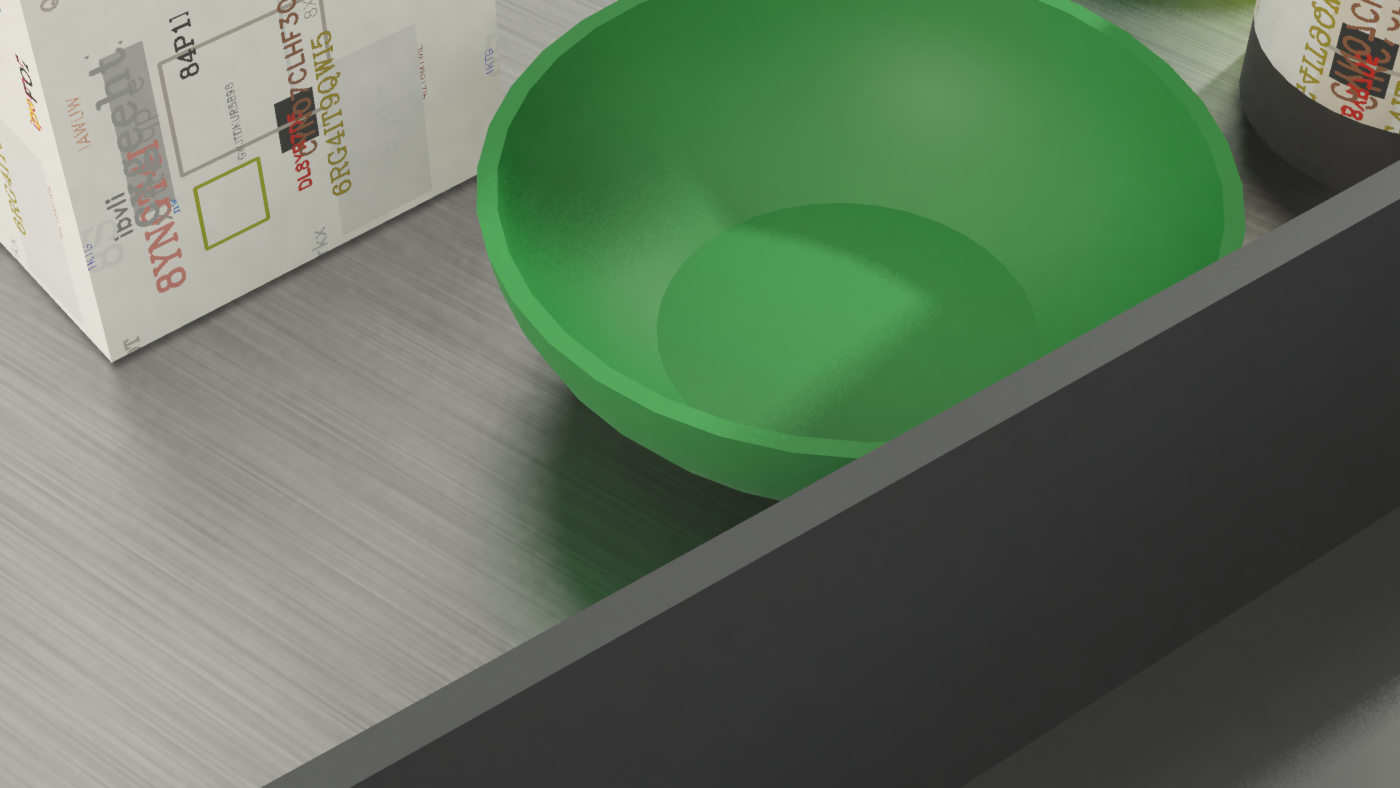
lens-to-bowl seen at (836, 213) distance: 37.9 centimetres
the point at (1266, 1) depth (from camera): 38.9 centimetres
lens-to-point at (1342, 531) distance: 32.9 centimetres
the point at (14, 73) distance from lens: 32.6 centimetres
